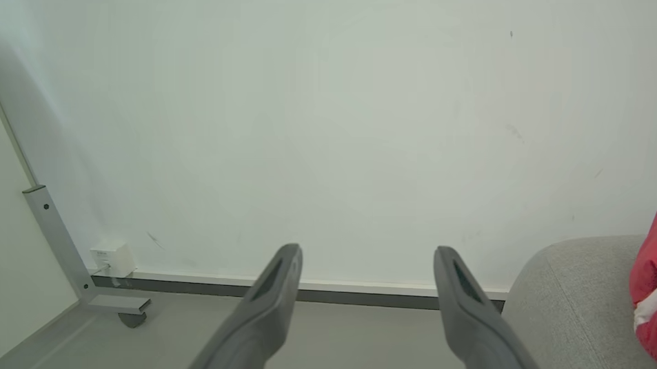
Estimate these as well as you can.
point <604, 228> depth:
59.4 cm
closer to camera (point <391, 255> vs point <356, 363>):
Point <356, 363>
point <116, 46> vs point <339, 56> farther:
Point <116, 46>
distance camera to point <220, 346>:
7.3 cm
